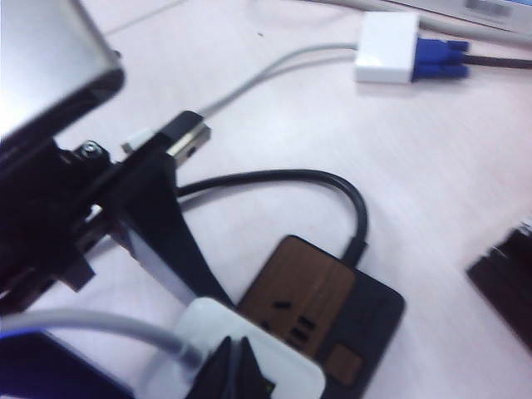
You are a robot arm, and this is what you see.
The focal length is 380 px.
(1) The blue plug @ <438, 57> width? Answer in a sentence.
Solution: The blue plug @ <438, 57> measures 3.2 cm across.
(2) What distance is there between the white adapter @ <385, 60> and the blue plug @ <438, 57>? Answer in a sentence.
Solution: Going straight from the white adapter @ <385, 60> to the blue plug @ <438, 57> covers 3.6 cm.
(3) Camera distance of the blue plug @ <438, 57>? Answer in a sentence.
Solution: Looking through the camera, the blue plug @ <438, 57> is about 26.6 cm away.
